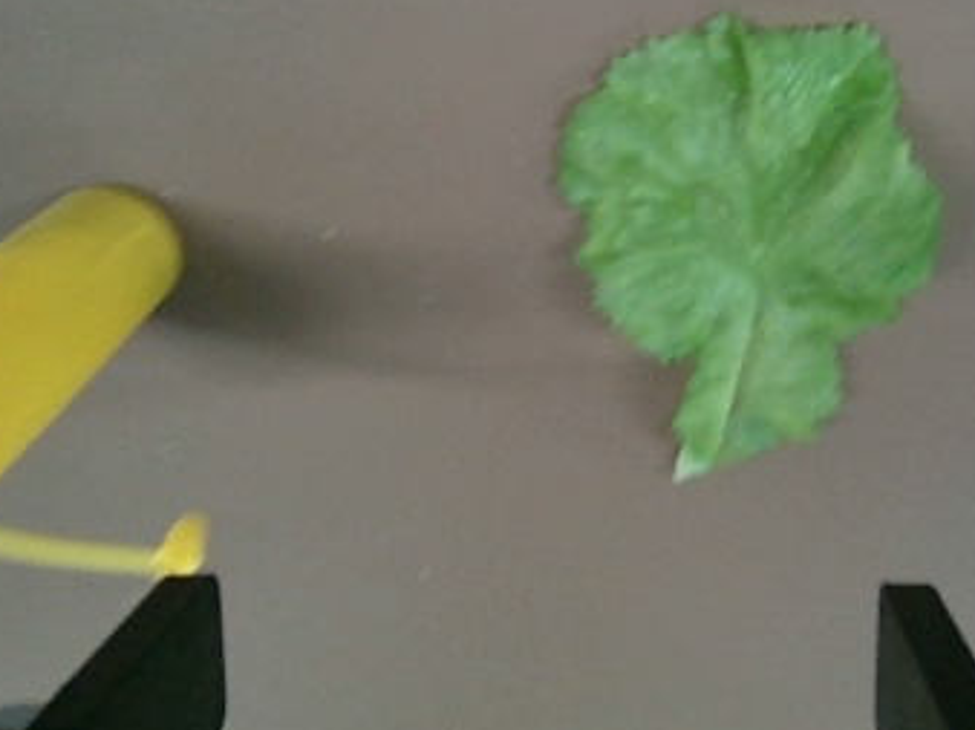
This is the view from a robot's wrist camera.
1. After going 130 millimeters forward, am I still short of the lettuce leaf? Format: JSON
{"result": true}
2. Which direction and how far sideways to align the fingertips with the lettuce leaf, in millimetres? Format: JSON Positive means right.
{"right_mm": 50}
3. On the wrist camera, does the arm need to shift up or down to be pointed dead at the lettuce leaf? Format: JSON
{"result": "up"}
